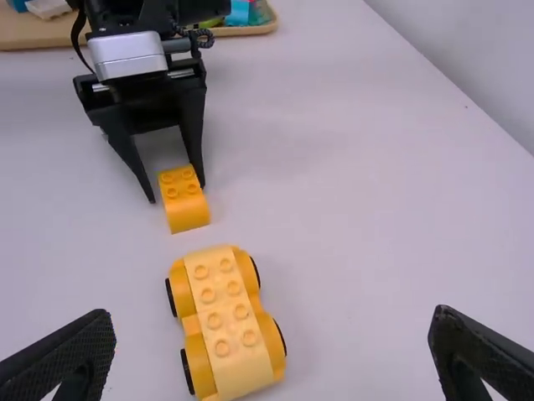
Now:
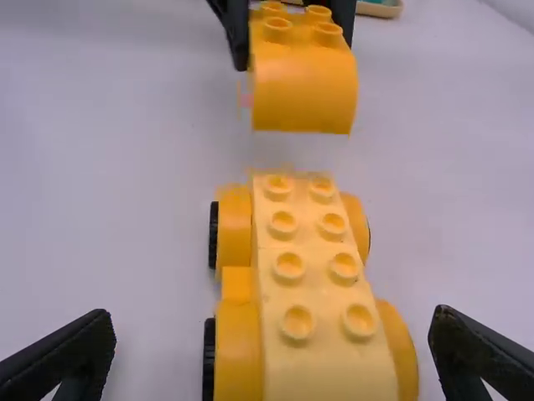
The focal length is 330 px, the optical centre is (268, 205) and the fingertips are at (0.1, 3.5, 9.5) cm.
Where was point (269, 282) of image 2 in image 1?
[205, 330]
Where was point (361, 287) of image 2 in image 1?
[250, 318]
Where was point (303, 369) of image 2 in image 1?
[228, 367]
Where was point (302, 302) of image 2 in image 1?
[222, 336]
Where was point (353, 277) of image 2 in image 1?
[245, 315]
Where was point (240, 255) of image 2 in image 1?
[189, 309]
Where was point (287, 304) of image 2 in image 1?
[216, 339]
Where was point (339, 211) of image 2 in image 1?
[236, 277]
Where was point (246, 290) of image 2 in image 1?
[196, 330]
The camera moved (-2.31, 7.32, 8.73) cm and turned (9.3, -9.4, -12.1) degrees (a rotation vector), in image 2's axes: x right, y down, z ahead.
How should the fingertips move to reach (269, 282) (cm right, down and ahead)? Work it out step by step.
In image 1: (205, 330)
Lens distortion: small
Corrected for the turn = (205, 330) rotated by (-9.3, 9.4, 12.1) degrees = (225, 380)
Parallax in y = 380 - 282 = 98 px
Pixels from centre = 380 - 205 = 175 px
Depth = (focal length * move down - pixels from centre * move ahead) / parallax = (330 * 7.32 - 175 * 8.73) / 98 = (2415.6 - 1527.75) / 98 = 887.85 / 98 = 9.1 cm
Right of the camera = (x - centre x) * depth / focal length = (269 - 268) * 9.1 / 330 = 0.0 cm
Down from the camera = (y - centre y) * depth / focal length = (282 - 205) * 9.1 / 330 = 2.1 cm
Offset = (right, down, depth) - fingertips = (0.0, 2.1, 9.1) - (0.1, 3.5, 9.5) = (-0.1, -1.4, -0.4) cm
Between the fingers? maybe
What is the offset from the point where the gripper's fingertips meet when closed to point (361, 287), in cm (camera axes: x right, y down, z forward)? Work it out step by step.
In image 1: (250, 318)
Lens distortion: small
Corrected for the turn = (250, 318) rotated by (-9.3, 9.4, 12.1) degrees = (274, 380)
Parallax in y = 380 - 287 = 93 px
Pixels from centre = 380 - 205 = 175 px
Depth = (focal length * move down - pixels from centre * move ahead) / parallax = (330 * 7.32 - 175 * 8.73) / 93 = (2415.6 - 1527.75) / 93 = 887.85 / 93 = 9.5 cm
Right of the camera = (x - centre x) * depth / focal length = (361 - 268) * 9.5 / 330 = 2.7 cm
Down from the camera = (y - centre y) * depth / focal length = (287 - 205) * 9.5 / 330 = 2.4 cm
Offset = (right, down, depth) - fingertips = (2.7, 2.4, 9.5) - (0.1, 3.5, 9.5) = (2.6, -1.1, 0.0) cm
Between the fingers? maybe
